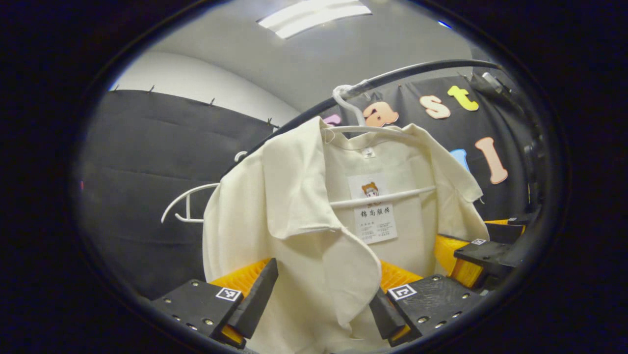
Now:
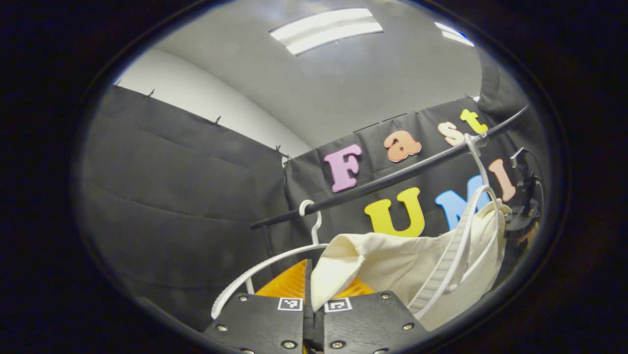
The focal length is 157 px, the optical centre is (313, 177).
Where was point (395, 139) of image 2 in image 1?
[374, 110]
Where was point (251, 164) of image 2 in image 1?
[243, 136]
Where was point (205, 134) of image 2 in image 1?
[202, 114]
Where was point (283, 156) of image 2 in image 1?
[274, 127]
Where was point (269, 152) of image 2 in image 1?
[260, 124]
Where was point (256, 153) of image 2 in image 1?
[248, 126]
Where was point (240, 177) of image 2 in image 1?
[231, 147]
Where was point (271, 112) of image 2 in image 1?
[268, 87]
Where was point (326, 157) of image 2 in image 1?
hidden
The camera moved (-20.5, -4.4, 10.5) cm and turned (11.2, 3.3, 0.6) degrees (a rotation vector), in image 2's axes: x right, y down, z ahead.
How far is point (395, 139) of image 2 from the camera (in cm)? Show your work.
Same point in image 1: (374, 110)
Lens distortion: too large to triangulate
Depth by eye ~ 96.4 cm
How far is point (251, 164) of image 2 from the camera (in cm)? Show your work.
Same point in image 1: (243, 136)
Lens distortion: too large to triangulate
Depth by eye ~ 110.8 cm
